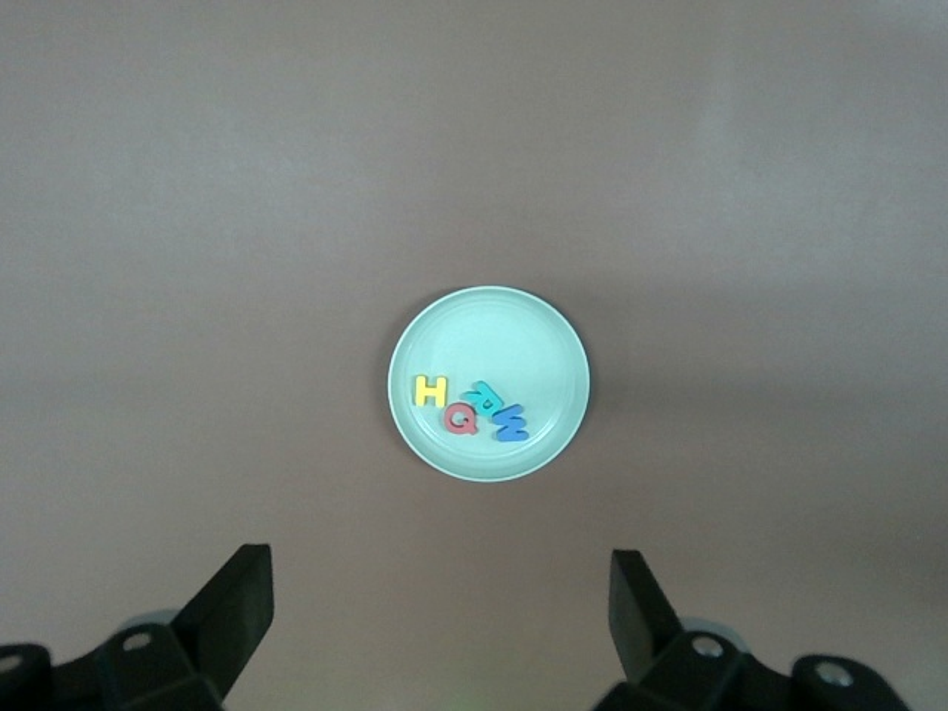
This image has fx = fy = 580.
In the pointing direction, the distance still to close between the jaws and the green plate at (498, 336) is 421mm.
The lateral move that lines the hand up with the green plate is 29mm to the right.
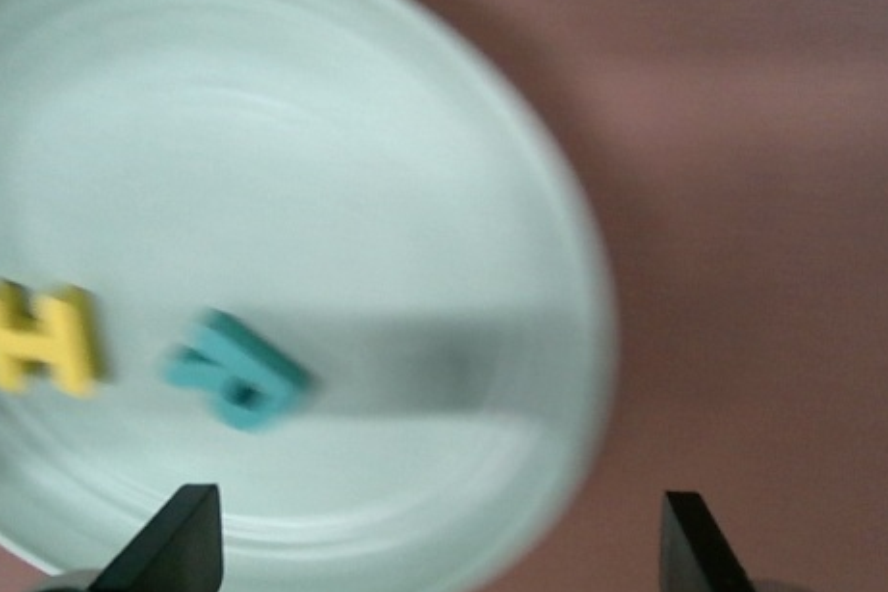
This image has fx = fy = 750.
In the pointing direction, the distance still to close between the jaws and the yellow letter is 45mm.
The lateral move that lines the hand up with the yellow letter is 122mm to the left.
